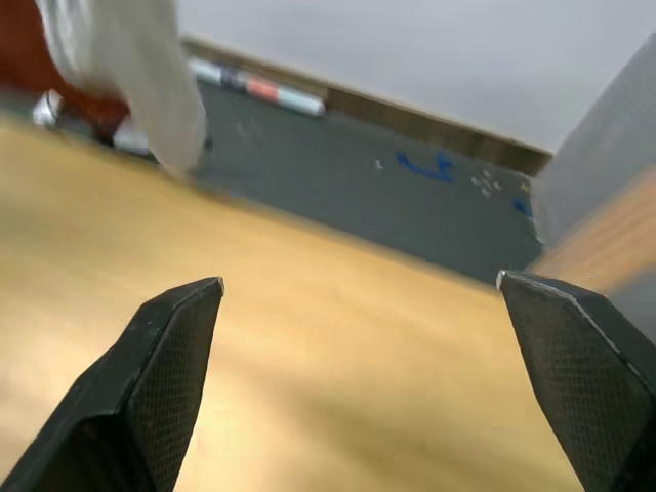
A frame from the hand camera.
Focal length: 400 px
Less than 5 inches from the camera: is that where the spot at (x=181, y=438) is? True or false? true
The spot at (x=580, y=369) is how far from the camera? 2.8 inches
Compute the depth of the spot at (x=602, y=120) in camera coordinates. 34.9 inches
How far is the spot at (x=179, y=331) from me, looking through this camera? 2.9 inches
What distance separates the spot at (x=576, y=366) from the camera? 2.8 inches
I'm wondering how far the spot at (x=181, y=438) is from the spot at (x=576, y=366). 2.9 inches
